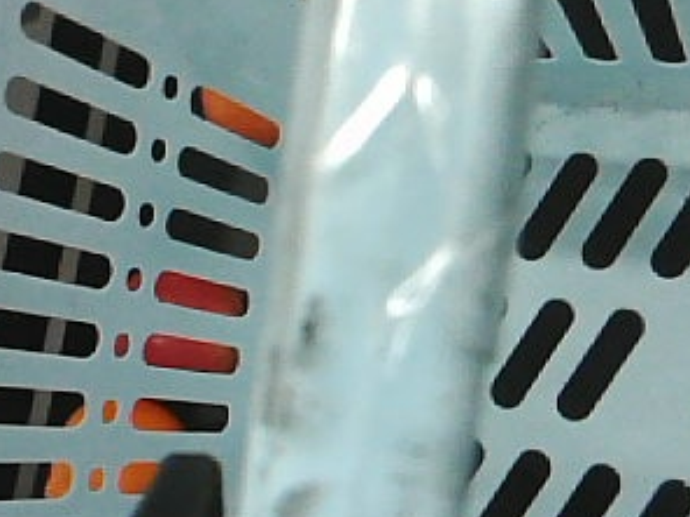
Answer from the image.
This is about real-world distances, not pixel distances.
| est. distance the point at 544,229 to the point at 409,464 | 0.254 m |
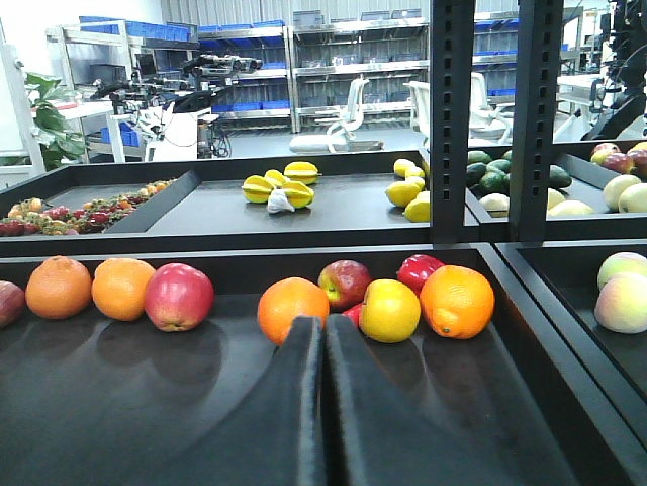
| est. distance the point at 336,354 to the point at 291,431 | 0.027 m |
